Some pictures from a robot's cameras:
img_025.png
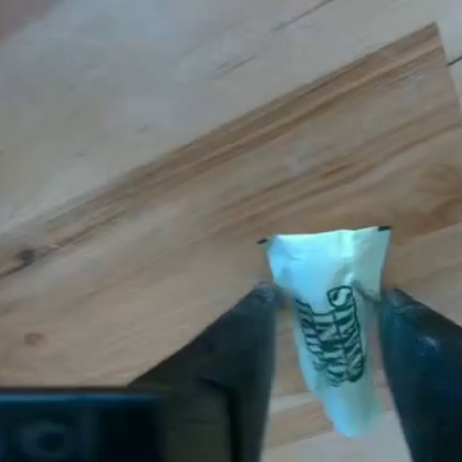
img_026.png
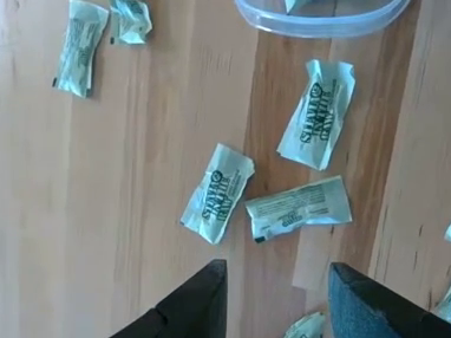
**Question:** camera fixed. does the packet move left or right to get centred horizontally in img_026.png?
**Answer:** left

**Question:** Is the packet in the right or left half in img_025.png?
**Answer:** right

